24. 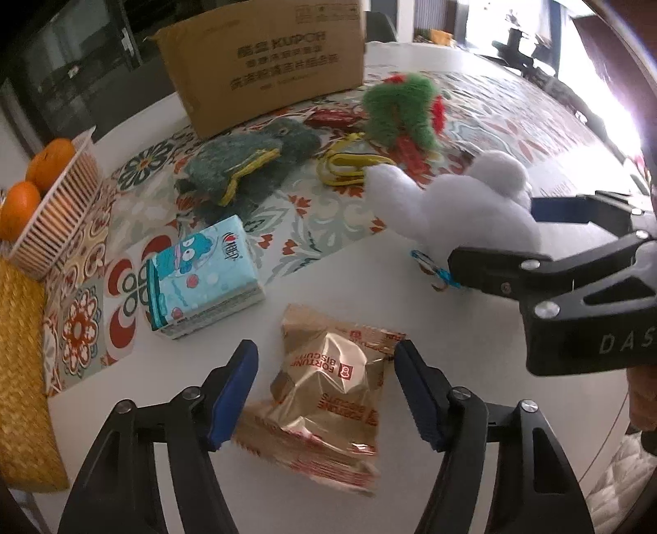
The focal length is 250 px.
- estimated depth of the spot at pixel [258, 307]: 147 mm
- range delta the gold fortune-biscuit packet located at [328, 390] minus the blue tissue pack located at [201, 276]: -35 mm
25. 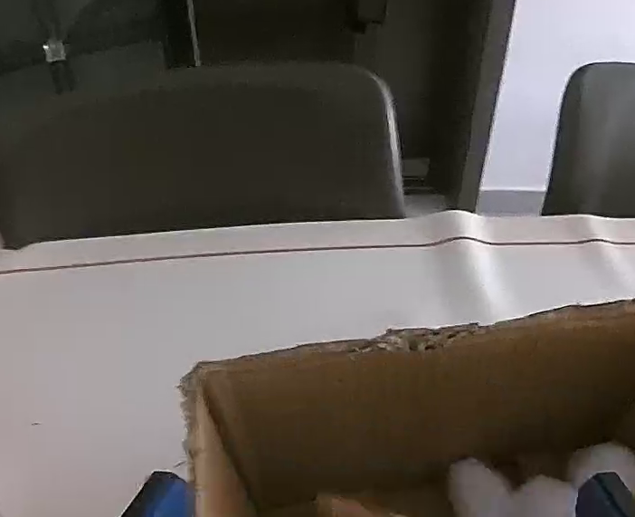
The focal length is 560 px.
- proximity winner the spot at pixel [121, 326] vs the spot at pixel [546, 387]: The spot at pixel [546, 387]
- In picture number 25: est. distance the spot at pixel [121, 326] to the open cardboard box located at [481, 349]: 293 mm
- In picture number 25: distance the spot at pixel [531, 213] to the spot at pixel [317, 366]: 1523 mm
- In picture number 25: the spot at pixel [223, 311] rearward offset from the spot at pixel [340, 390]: 201 mm
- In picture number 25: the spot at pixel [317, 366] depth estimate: 200 mm
